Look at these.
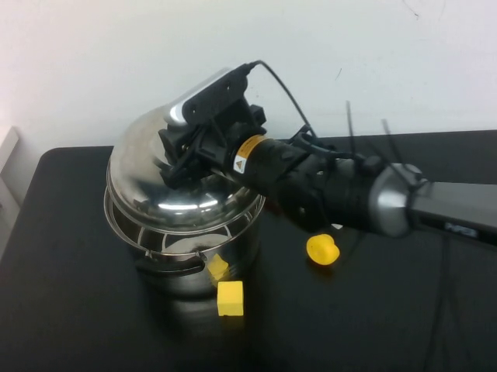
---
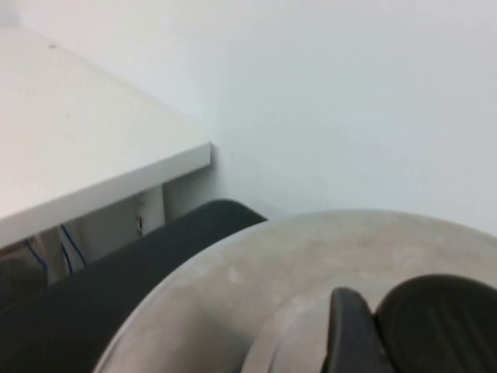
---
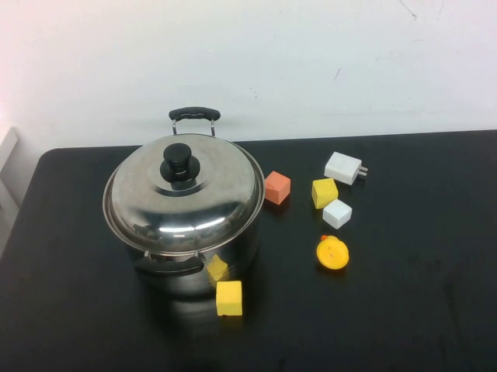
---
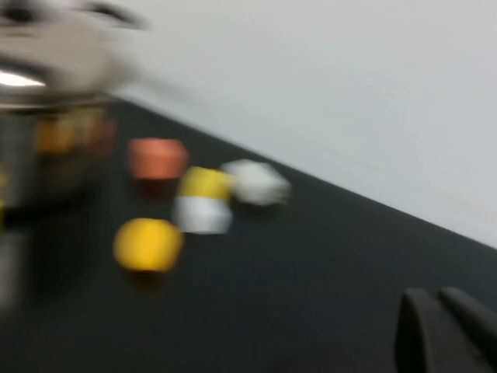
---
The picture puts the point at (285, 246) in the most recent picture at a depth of 22 inches.
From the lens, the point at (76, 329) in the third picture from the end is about 16 inches away.
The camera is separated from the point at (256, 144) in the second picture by 23 inches.
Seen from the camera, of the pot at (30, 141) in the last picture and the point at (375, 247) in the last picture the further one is the point at (375, 247) in the last picture.
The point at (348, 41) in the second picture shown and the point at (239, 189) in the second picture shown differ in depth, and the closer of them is the point at (348, 41) in the second picture shown.
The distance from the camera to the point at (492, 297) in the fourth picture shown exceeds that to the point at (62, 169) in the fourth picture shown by 3 inches.
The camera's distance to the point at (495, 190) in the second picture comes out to 15 inches.
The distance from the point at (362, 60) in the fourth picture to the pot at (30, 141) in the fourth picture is 17 inches.
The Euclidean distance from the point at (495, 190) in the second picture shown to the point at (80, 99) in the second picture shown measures 22 inches.
